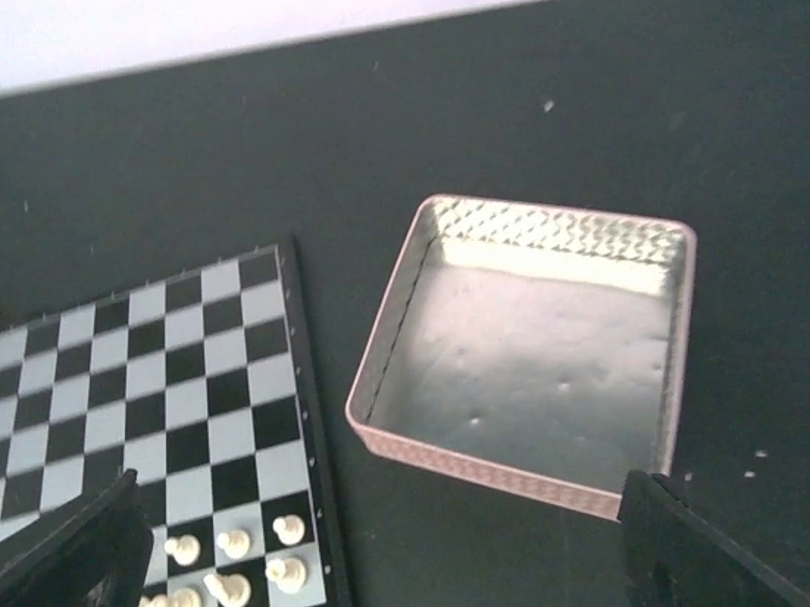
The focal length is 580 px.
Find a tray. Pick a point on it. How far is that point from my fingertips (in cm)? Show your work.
Where the fingertips would meet: pixel (382, 509), depth ≈ 9.6 cm
Tray: pixel (524, 362), depth ≈ 37.0 cm
Forward = object depth - fingertip depth = 37.0 - 9.6 = 27.4 cm
Right of the fingertips ≈ 9.9 cm
Down from the fingertips ≈ 0.1 cm
Straight-line distance = √(forward² + right² + down²) = √(27.4² + 9.9² + 0.1²) = 29.1 cm
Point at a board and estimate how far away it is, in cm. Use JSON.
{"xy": [177, 379], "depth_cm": 41.1}
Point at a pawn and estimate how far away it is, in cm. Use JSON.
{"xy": [184, 548], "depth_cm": 34.4}
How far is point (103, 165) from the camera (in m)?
0.59
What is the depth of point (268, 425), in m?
0.38
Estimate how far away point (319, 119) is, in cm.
54.0
